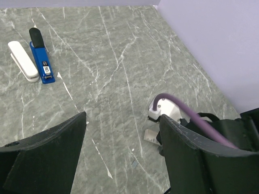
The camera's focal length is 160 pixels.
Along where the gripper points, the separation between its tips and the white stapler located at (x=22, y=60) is 23.4 cm.
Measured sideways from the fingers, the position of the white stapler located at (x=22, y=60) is 26.1 cm left.
